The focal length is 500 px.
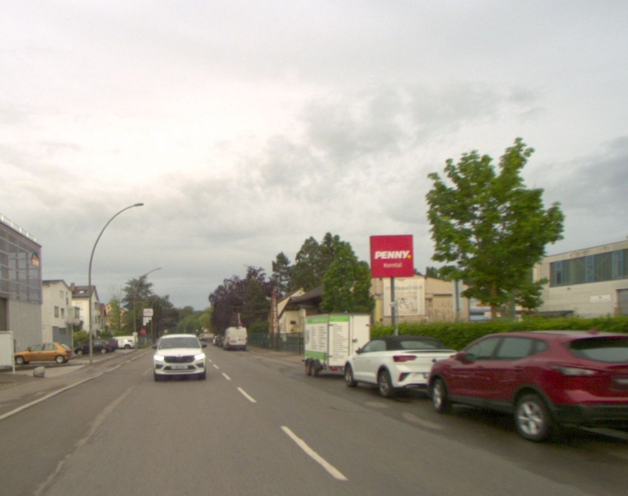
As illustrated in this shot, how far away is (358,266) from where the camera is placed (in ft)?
128

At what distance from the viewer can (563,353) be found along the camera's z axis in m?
7.77

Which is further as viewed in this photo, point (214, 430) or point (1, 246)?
point (1, 246)

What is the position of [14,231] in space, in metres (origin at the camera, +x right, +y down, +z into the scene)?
(-28.05, -2.07, 42.40)

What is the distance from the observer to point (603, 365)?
25.1 feet

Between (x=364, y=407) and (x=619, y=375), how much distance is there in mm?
5151

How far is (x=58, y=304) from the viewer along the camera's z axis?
6137 centimetres

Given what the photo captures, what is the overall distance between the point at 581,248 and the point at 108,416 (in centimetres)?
6574

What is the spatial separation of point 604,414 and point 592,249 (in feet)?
207

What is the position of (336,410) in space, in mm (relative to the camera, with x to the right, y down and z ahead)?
(426, 3524, 10848)

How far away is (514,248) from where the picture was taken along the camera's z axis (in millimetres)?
17018

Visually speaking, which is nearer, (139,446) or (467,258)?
(139,446)

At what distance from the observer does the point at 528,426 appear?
785 centimetres

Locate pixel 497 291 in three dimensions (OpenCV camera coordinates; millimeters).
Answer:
(5562, 1571, 18183)

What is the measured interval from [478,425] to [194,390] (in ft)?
25.7

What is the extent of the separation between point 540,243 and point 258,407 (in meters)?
10.9

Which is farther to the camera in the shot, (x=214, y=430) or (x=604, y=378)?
(x=214, y=430)

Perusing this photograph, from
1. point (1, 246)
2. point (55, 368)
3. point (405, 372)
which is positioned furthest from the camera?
point (1, 246)

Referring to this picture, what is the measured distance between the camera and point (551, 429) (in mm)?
7417

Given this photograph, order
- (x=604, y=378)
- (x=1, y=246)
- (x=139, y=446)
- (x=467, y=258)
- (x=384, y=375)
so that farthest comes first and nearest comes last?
(x=1, y=246) > (x=467, y=258) > (x=384, y=375) > (x=604, y=378) > (x=139, y=446)

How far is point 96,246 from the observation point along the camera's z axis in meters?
28.9

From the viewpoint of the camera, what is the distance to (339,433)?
323 inches

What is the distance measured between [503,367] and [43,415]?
9.08 meters
